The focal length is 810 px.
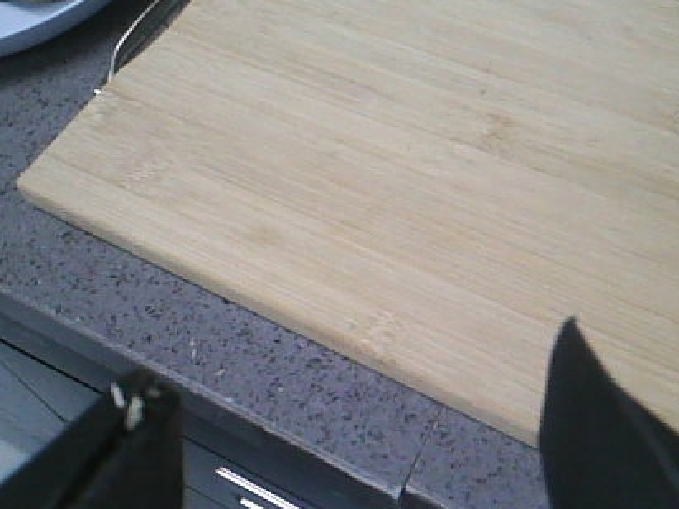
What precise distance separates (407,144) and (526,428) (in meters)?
0.14

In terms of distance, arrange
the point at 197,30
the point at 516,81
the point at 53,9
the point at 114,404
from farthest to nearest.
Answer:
the point at 53,9, the point at 197,30, the point at 516,81, the point at 114,404

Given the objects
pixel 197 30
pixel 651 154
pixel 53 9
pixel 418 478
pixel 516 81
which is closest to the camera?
pixel 418 478

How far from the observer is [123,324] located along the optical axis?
1.140ft

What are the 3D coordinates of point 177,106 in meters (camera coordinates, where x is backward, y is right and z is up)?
(-0.389, -0.078, 0.071)

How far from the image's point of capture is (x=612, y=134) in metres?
0.36

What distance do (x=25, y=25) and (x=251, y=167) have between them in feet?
0.49

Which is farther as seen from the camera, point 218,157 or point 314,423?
point 218,157

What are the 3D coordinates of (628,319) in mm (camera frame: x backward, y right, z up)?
(-314, 110, -25)

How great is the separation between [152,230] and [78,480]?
0.28m

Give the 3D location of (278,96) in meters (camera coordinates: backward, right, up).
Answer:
(-0.388, -0.029, 0.076)

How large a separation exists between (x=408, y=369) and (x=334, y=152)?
10.9cm

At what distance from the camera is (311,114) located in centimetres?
38.0

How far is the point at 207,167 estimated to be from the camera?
0.37m

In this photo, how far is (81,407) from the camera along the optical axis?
697mm

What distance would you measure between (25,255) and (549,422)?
0.31 meters

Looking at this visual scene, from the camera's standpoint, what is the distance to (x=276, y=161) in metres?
0.37

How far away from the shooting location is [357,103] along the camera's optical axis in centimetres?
38.1

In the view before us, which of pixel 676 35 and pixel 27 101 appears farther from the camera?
pixel 27 101

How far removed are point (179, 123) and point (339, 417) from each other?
16.0cm

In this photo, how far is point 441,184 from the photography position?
1.160 ft

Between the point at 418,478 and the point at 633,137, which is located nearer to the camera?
the point at 418,478

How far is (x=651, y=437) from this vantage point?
0.09 metres
